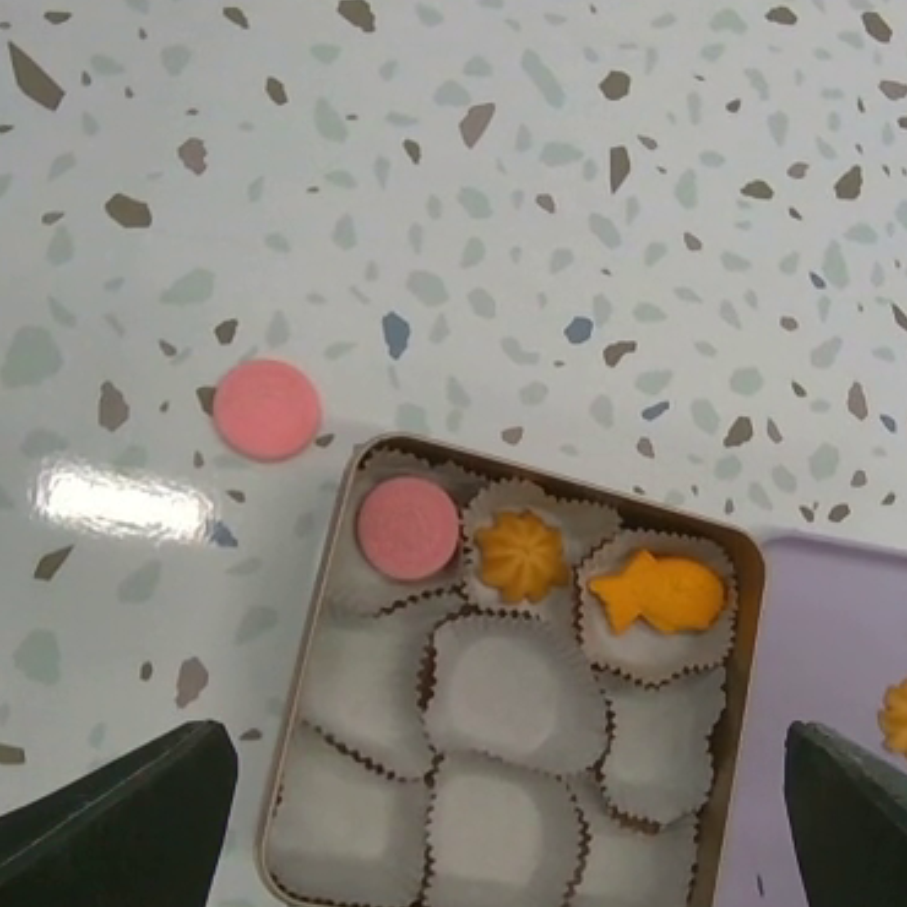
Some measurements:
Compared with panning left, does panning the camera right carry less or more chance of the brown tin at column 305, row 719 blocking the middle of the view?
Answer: less
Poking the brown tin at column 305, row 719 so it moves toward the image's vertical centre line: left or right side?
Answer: left
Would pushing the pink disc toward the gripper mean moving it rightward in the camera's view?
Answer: yes
